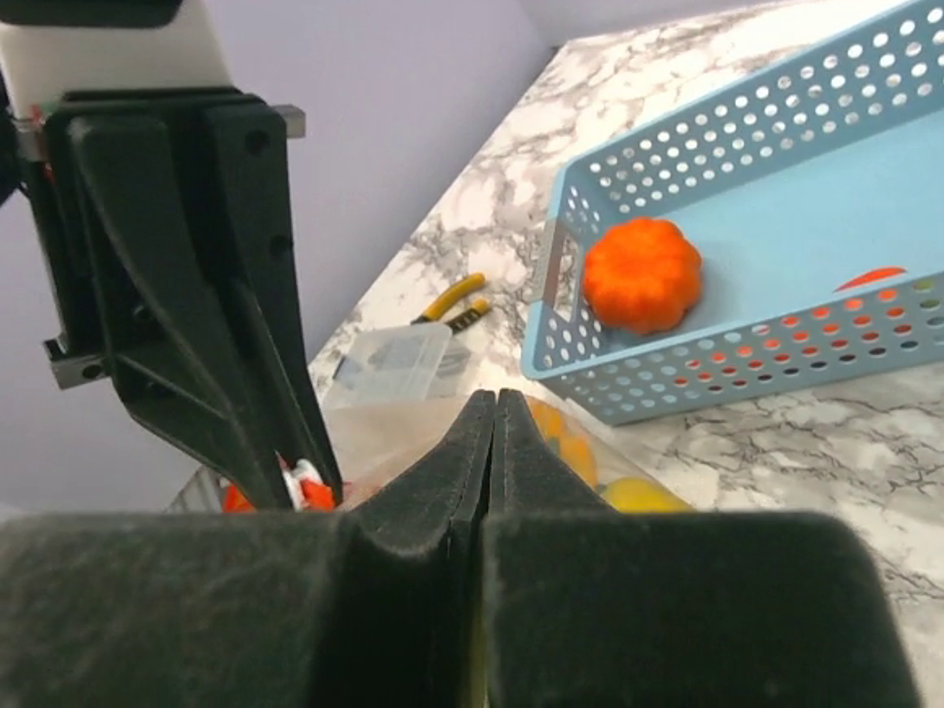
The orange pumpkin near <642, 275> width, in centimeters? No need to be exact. 8cm.
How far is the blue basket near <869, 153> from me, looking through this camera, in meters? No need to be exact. 0.44m.
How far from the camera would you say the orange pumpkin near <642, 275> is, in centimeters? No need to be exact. 43cm.
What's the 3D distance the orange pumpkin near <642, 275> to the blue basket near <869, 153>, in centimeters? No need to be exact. 18cm.
